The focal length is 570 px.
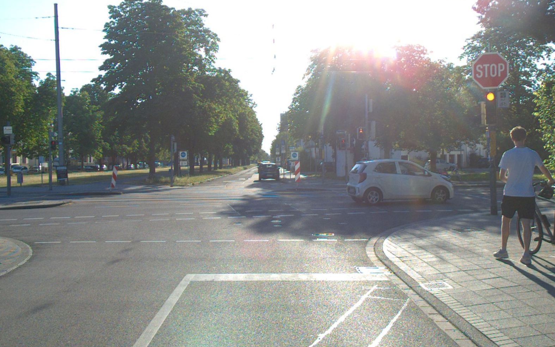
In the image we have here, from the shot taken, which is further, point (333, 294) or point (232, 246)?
point (232, 246)

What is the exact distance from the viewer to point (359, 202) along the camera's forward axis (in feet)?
61.7

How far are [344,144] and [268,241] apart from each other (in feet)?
86.8

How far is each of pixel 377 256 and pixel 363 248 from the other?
2.57 ft

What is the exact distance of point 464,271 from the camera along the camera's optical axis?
7.84 m

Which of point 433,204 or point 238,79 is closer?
point 433,204

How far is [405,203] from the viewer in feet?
61.9

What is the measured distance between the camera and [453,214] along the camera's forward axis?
15.6 m

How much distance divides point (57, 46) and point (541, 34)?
3269 centimetres

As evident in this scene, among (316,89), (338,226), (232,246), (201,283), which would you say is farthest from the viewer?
(316,89)

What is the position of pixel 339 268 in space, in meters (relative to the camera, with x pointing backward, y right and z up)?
(-8.58, 0.93, -1.36)

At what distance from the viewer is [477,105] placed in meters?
38.1

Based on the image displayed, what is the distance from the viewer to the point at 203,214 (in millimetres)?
16724

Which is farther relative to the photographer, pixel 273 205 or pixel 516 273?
pixel 273 205

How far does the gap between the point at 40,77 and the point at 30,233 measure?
66675 millimetres

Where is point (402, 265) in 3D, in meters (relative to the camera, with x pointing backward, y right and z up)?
(-8.74, 1.92, -1.34)

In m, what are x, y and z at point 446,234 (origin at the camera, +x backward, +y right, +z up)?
(-11.38, 3.38, -1.16)

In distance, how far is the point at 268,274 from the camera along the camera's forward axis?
809 cm

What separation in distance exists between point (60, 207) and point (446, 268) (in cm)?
1478

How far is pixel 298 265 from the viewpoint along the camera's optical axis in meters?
8.77

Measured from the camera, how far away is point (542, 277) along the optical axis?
23.4 ft

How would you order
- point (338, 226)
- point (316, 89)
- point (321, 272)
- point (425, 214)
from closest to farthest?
point (321, 272) < point (338, 226) < point (425, 214) < point (316, 89)

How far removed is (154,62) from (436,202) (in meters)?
29.9
